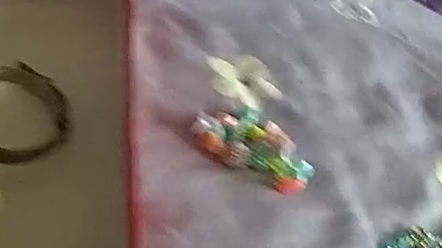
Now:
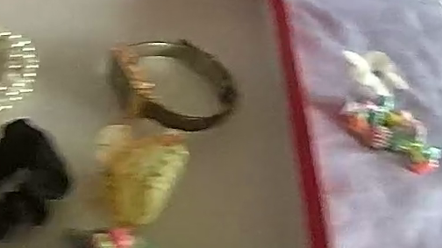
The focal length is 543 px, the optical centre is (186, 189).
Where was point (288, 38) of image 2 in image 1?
[130, 53]
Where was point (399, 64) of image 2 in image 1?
[273, 69]
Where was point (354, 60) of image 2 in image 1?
[220, 68]
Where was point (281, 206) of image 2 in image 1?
[109, 243]
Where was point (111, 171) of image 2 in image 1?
out of view
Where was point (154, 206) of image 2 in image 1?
out of view
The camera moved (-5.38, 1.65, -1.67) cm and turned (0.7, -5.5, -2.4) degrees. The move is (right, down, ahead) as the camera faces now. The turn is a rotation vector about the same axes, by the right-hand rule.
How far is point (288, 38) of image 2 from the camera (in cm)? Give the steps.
Same point in image 1: (130, 53)
Lens distortion: too large to triangulate
Estimated depth ≈ 27.6 cm
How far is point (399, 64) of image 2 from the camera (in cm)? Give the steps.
Same point in image 1: (273, 69)
Lens distortion: too large to triangulate
Estimated depth ≈ 33.0 cm
